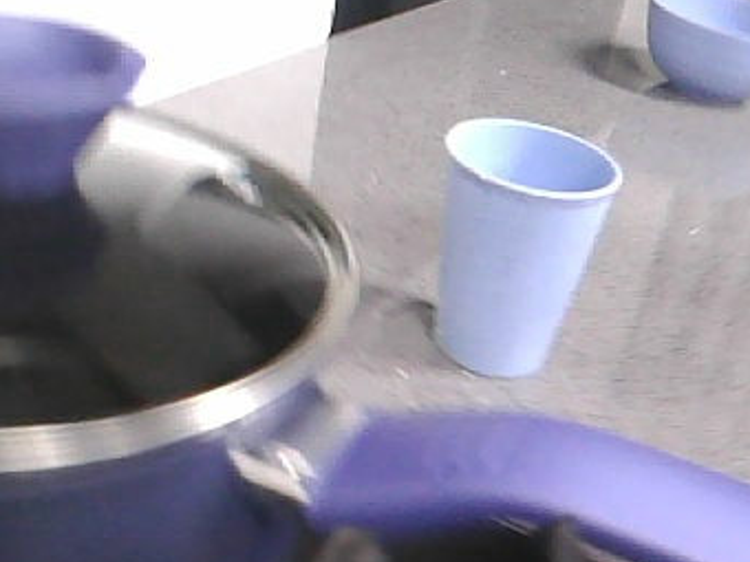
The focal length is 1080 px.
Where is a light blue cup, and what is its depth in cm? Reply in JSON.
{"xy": [512, 283], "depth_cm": 49.1}
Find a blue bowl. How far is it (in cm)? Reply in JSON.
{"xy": [724, 47], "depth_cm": 90.3}
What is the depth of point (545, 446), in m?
0.223
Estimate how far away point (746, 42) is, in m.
0.896
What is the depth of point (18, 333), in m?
0.245
